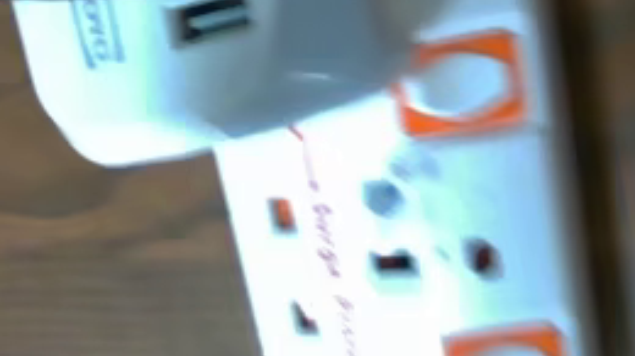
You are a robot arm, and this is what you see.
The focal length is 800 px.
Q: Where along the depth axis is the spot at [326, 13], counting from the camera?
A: 11.2 centimeters
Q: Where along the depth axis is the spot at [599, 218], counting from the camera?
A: 15.6 centimeters
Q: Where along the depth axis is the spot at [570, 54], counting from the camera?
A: 15.0 centimeters
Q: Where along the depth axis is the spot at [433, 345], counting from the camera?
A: 15.1 centimeters
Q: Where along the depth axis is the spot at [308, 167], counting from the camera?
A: 15.2 centimeters
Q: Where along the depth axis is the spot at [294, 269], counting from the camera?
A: 16.1 centimeters
